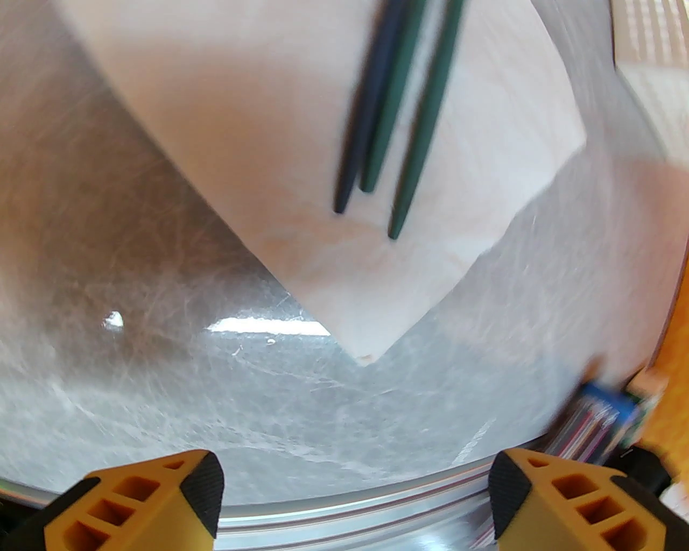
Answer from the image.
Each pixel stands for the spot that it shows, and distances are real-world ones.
(1) how far between point (80, 246) and point (105, 318)
Solution: 3cm
(2) how far between point (253, 245) and point (631, 310)
Solution: 39cm
(3) how far between point (332, 538) and point (171, 25)
Solution: 29cm
